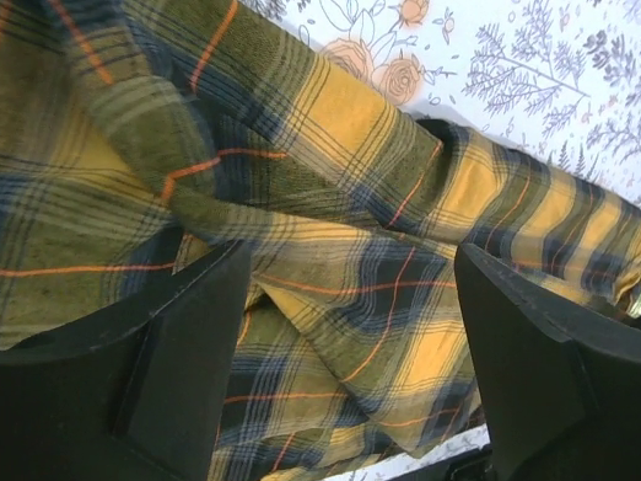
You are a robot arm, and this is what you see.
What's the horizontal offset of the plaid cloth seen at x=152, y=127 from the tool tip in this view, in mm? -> left: 65 mm
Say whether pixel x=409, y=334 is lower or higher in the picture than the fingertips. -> lower
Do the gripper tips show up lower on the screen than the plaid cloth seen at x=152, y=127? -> yes
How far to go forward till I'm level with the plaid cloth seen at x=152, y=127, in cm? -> 3.4 cm
